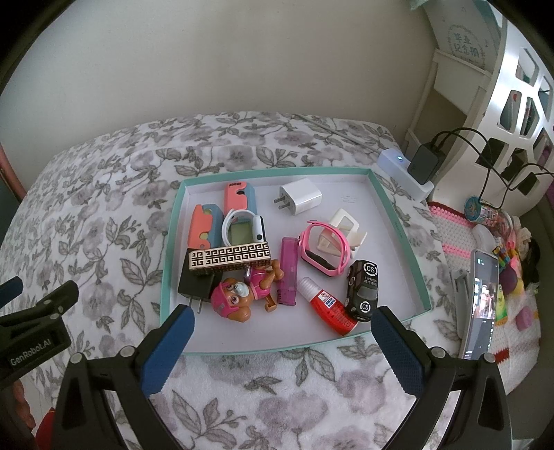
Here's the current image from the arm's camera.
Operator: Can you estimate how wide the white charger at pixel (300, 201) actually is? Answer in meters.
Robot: 0.050 meters
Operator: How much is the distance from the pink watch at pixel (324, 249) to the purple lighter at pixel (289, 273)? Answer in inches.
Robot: 2.1 inches
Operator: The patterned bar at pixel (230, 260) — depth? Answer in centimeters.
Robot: 19.7 centimeters
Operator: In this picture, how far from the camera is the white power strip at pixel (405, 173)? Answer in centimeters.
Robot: 31.4 centimeters
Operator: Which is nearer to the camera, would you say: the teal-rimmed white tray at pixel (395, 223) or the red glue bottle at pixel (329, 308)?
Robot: The red glue bottle
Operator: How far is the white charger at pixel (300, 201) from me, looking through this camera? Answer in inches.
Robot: 10.4 inches
